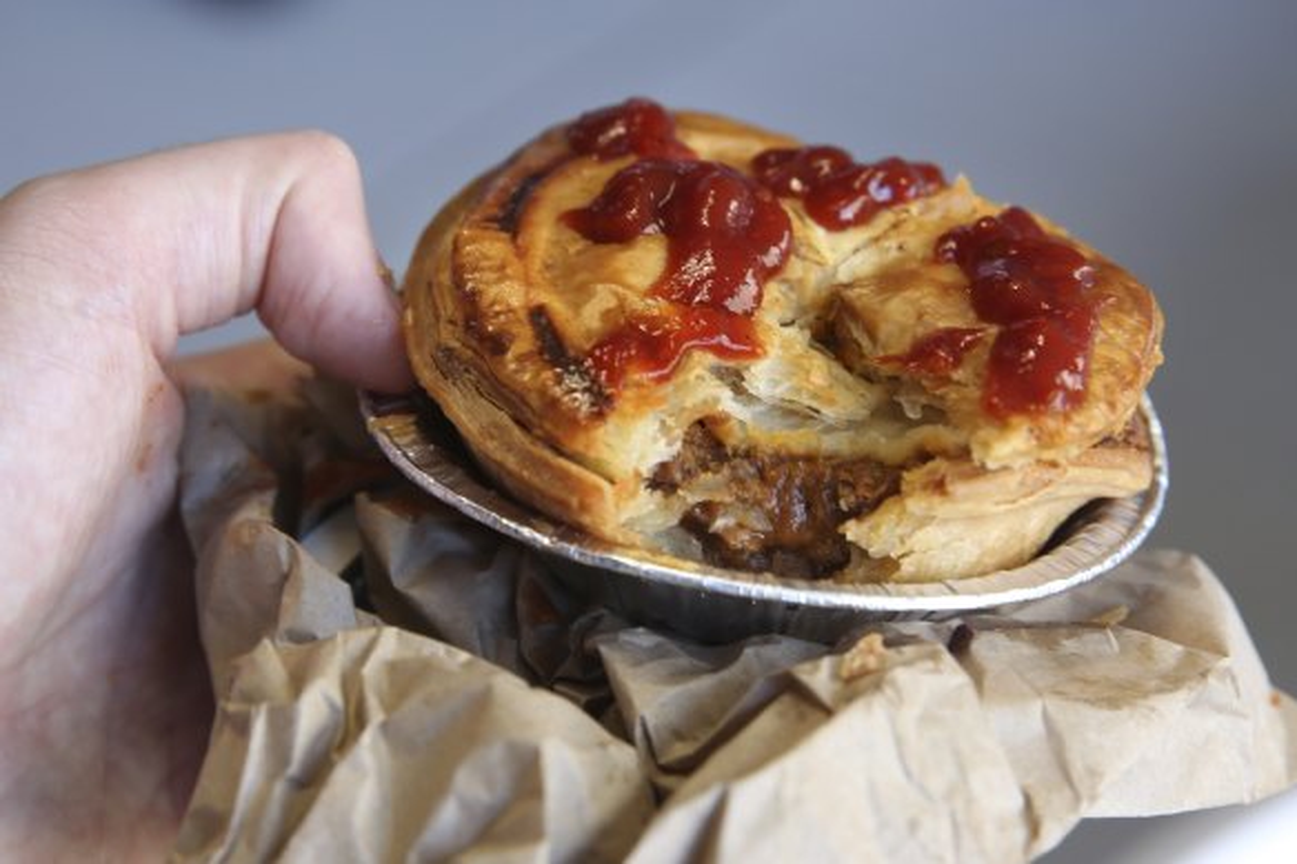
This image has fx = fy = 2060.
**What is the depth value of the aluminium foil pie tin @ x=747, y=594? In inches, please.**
11.1 inches.

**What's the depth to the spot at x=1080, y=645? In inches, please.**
11.8 inches.

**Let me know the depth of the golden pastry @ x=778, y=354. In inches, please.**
11.8 inches.

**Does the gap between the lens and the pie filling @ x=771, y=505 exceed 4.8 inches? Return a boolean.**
True

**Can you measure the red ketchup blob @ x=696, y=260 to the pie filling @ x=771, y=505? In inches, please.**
1.5 inches.

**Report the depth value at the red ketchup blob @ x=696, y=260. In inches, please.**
11.9 inches.

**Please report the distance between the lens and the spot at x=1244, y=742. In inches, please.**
11.7 inches.

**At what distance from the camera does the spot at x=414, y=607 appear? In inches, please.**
12.4 inches.

